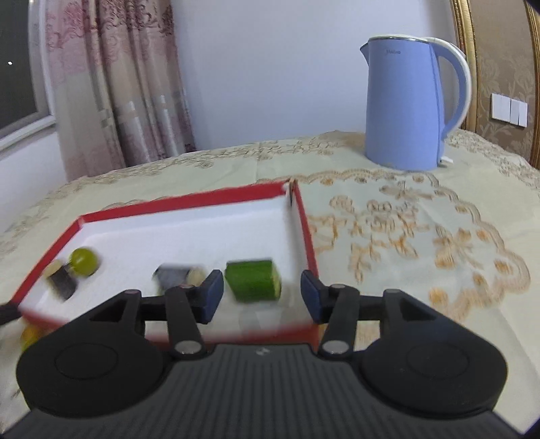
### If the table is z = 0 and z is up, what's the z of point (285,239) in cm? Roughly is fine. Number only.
0

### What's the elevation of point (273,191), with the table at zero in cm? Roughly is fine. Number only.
3

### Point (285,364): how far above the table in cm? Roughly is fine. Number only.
10

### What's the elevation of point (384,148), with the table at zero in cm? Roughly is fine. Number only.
3

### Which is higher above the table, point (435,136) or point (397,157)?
point (435,136)

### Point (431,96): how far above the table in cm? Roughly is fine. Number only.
13

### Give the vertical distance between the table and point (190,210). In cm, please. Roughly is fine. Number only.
2

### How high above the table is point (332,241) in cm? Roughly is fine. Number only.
0

